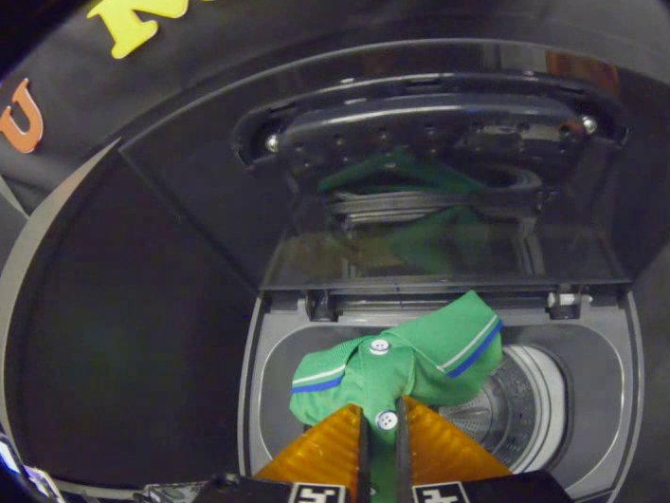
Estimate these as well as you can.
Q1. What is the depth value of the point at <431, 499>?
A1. 5.0 centimetres

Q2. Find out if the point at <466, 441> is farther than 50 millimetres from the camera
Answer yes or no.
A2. yes

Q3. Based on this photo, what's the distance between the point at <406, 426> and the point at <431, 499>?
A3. 5.4 centimetres

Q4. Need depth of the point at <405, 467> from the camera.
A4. 7.5 centimetres

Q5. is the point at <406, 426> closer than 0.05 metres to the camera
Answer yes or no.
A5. no

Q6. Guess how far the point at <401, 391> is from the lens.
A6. 13.2 centimetres

